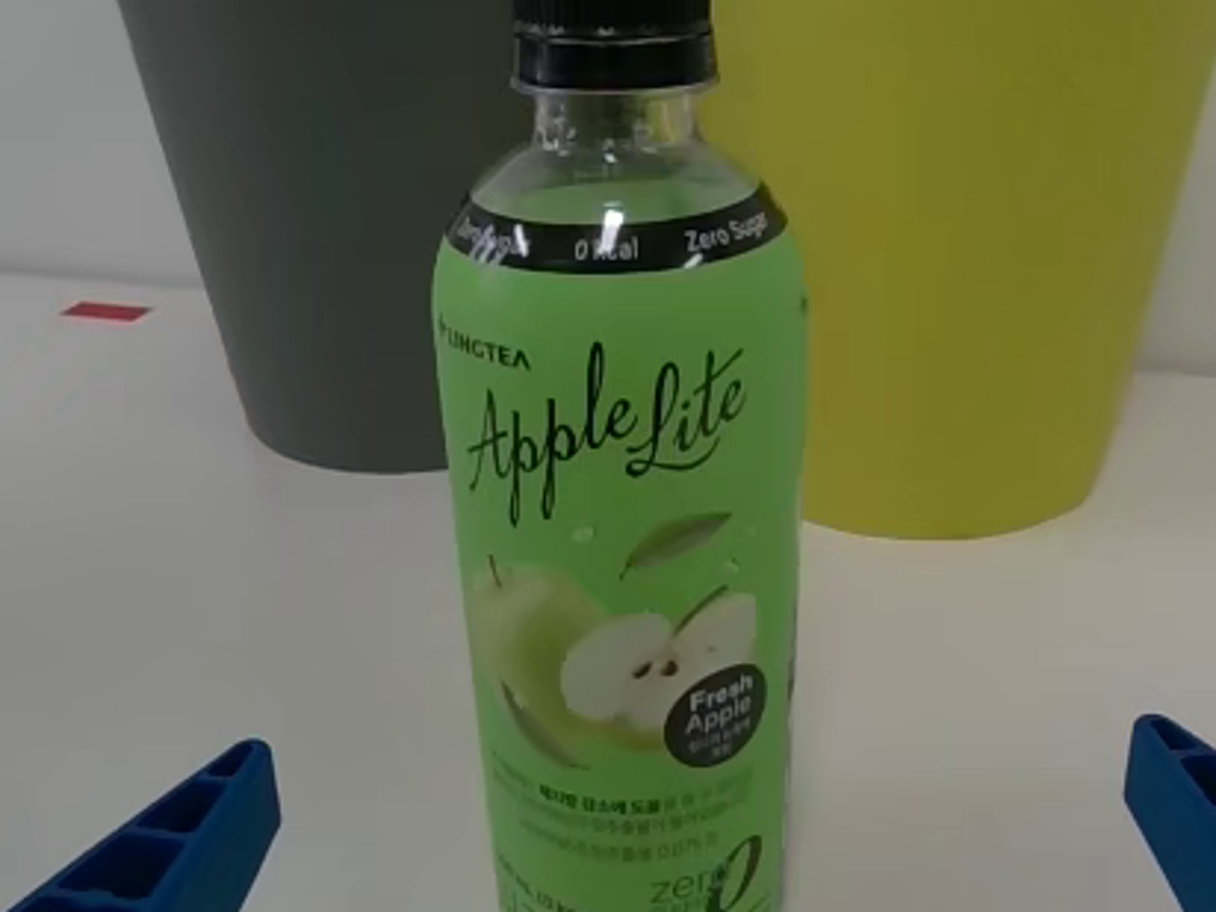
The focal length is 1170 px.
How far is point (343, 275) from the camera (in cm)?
41.1
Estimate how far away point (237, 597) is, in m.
0.375
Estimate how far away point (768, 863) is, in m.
0.233
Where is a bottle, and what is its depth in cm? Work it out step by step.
Pixel: (621, 515)
Opposite edges: (450, 475), (801, 475)
Size in pixels = 801 − 450 = 351 px
Actual size ≈ 5.8 cm
Depth = focal length × actual size ÷ size in pixels = 1170 × 5.8 ÷ 351 = 19.3 cm
